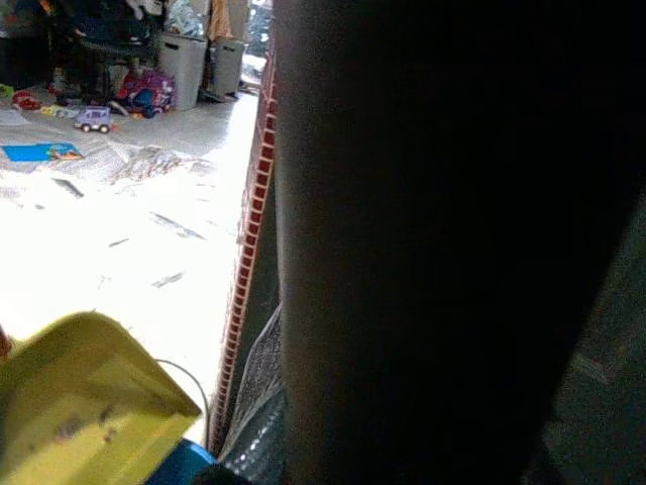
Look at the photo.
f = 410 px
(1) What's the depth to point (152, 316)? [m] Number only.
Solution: 1.144
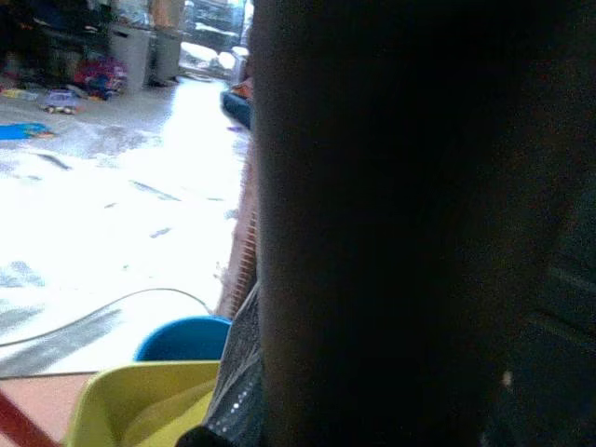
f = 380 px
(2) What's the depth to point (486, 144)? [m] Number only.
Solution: 0.049
